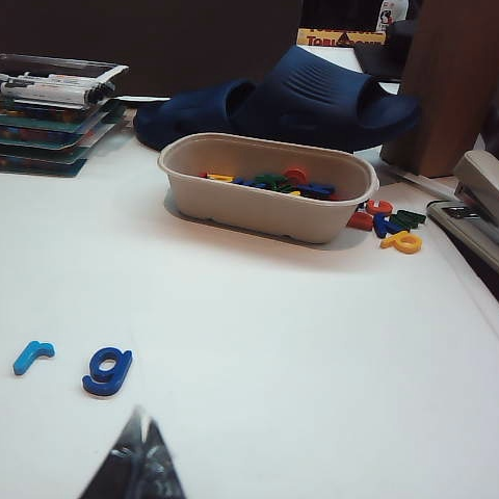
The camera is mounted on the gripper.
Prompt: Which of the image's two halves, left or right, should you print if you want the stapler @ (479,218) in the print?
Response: right

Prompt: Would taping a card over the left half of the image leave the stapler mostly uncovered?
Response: yes

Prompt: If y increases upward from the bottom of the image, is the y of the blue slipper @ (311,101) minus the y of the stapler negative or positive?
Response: positive

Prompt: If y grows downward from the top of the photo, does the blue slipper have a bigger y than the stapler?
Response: no

